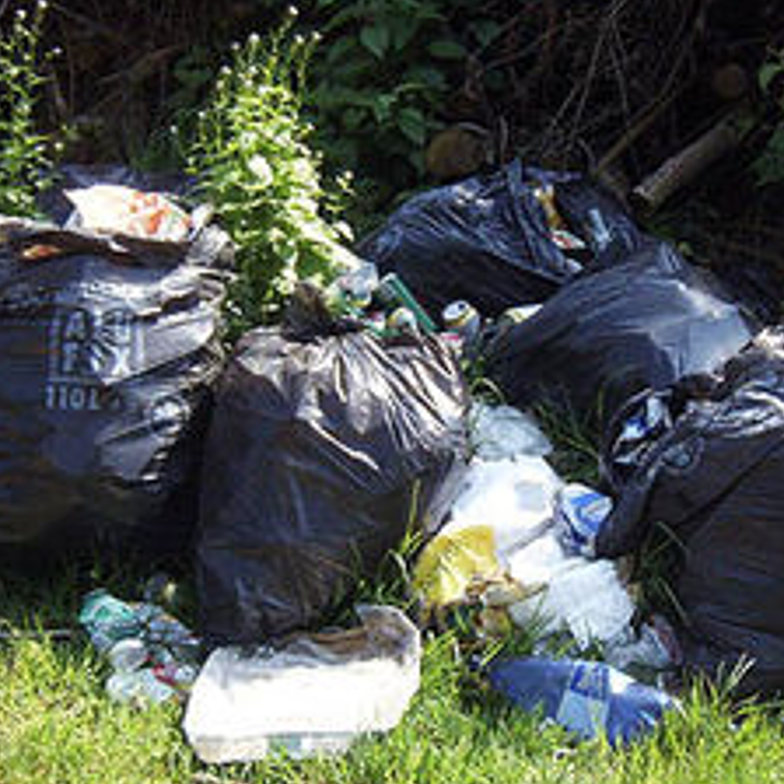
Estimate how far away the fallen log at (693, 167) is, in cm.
473.4
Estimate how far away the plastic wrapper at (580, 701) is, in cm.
310.7
